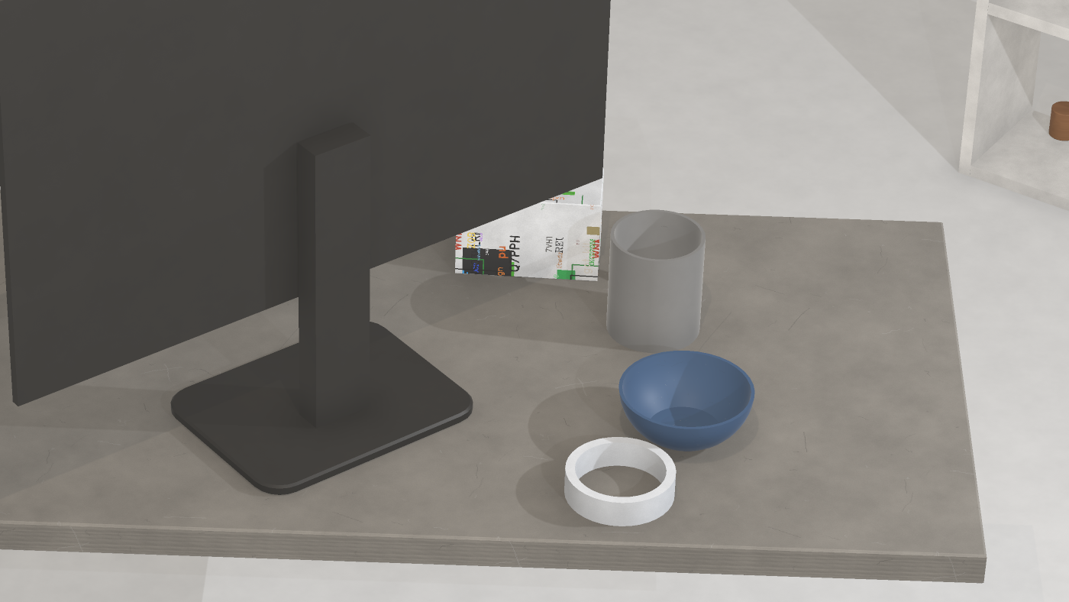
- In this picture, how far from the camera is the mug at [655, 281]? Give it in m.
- About 3.28 m.
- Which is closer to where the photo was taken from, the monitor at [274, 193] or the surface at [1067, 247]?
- The monitor at [274, 193] is in front.
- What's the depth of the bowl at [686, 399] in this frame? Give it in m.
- Depth: 3.25 m.
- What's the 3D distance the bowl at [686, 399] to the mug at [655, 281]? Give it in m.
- I'd say 0.11 m.
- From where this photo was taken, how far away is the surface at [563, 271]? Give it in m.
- The surface at [563, 271] sits about 3.41 m away.
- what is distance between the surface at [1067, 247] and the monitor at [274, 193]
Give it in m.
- About 1.86 m, straight-line.
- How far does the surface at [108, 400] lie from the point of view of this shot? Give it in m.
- Somewhere near 3.24 m.
